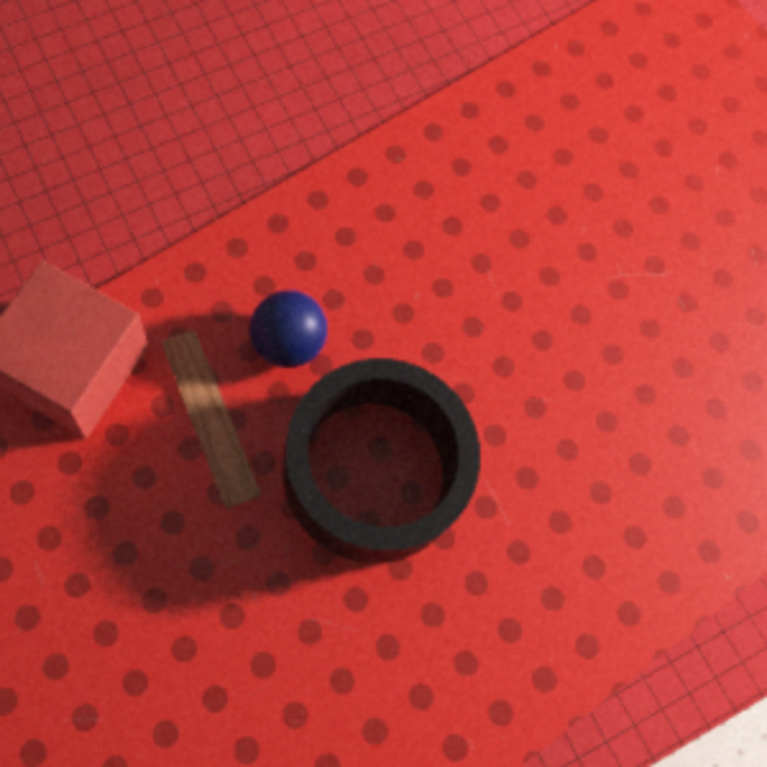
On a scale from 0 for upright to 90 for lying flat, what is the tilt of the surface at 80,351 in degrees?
90°.

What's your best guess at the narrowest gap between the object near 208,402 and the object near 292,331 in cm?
2.8 centimetres.

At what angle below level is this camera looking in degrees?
71°.

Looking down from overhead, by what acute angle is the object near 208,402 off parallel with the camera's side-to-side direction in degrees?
66°.

